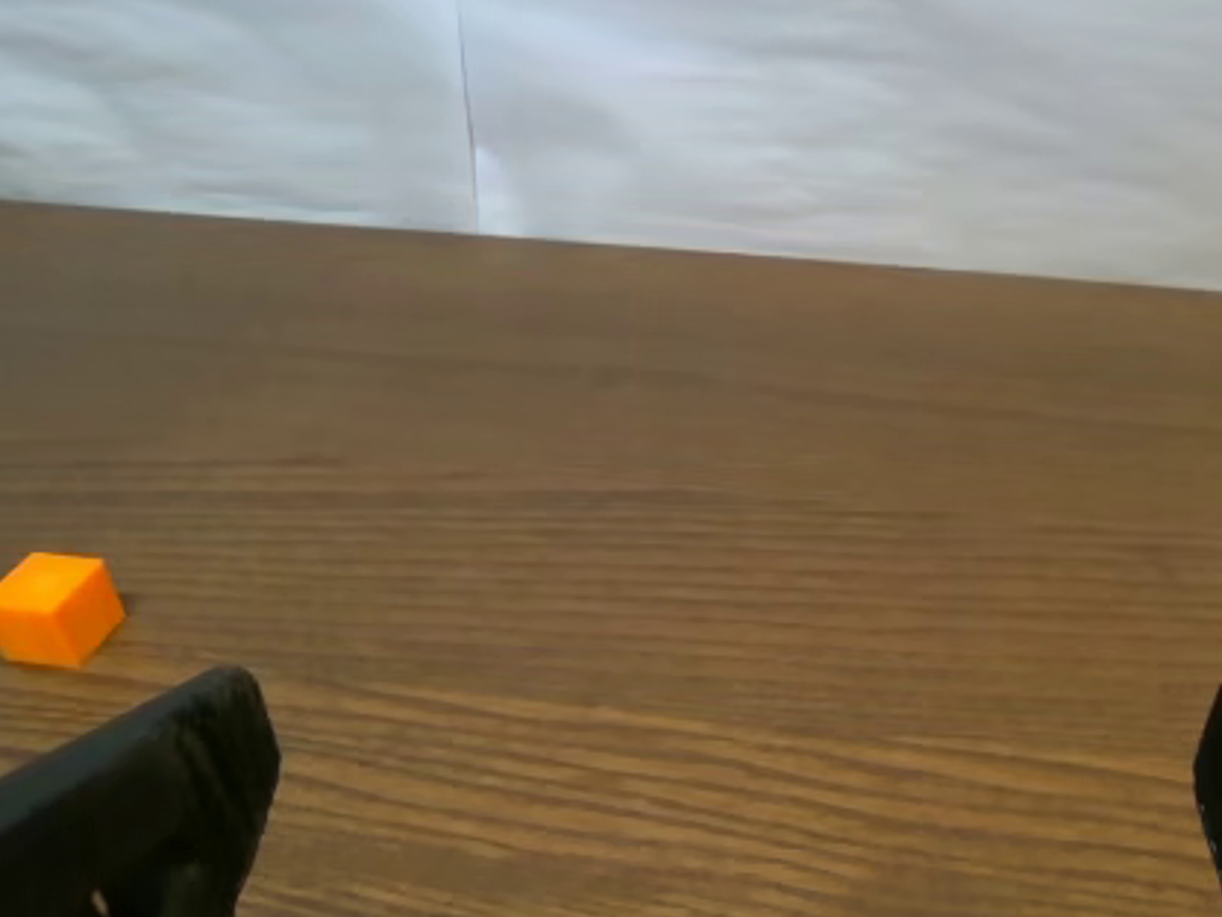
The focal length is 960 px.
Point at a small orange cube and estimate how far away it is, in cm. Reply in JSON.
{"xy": [51, 612], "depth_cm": 31.0}
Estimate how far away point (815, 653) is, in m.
0.341
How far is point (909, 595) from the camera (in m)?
0.369
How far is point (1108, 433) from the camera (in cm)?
47.3
